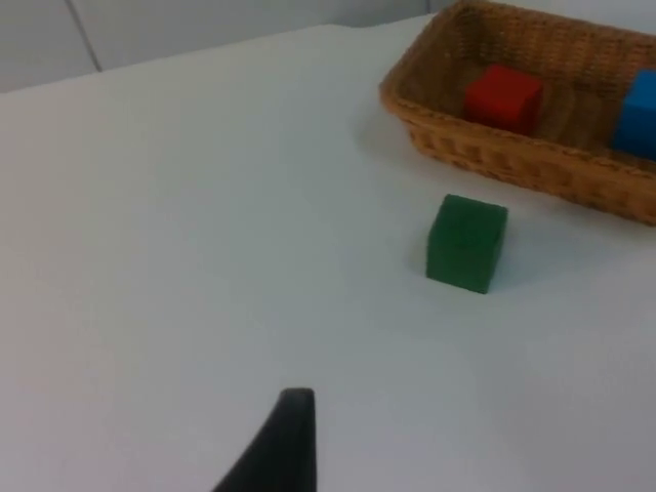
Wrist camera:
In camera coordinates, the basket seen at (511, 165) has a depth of 20.7 in.
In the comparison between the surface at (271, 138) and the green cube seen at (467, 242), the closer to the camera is the green cube seen at (467, 242).
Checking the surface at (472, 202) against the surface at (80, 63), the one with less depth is the surface at (472, 202).
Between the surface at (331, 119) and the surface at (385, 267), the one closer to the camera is the surface at (385, 267).
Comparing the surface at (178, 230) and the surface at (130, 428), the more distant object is the surface at (178, 230).
